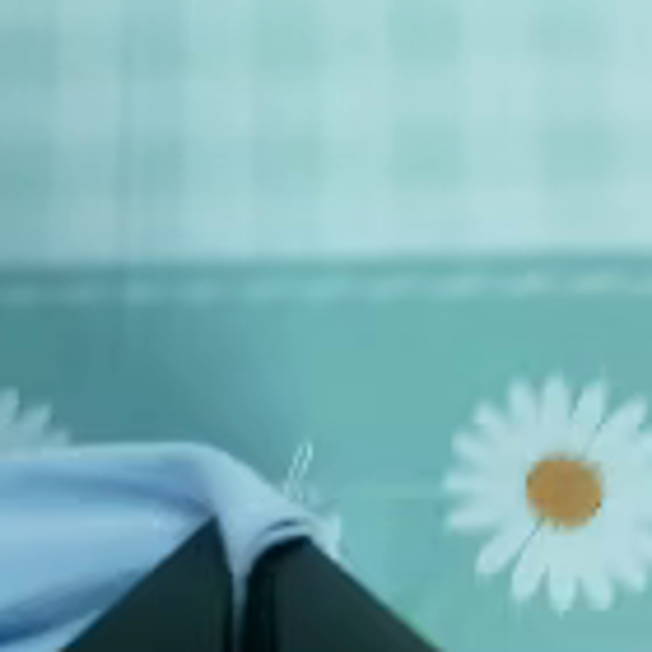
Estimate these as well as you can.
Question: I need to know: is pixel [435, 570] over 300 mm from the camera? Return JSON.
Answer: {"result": true}

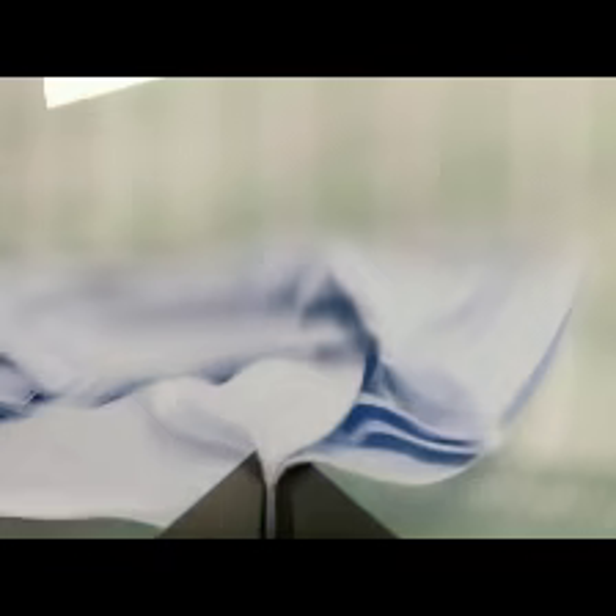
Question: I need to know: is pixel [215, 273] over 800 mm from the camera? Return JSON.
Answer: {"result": false}

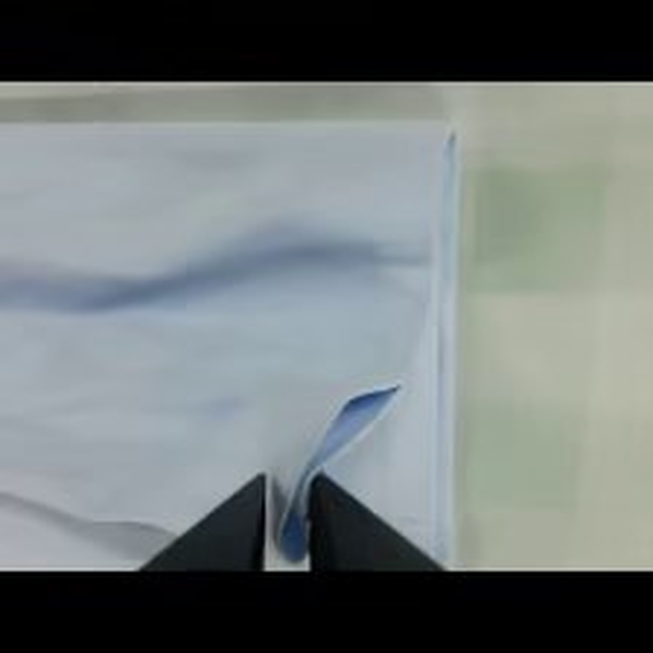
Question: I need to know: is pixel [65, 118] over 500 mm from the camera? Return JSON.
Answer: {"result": false}

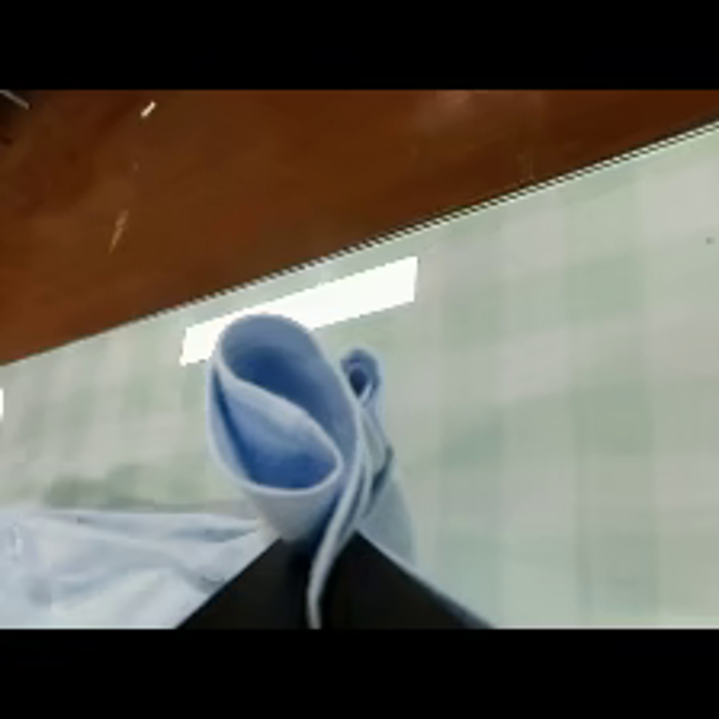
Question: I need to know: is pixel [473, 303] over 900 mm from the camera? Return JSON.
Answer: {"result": false}

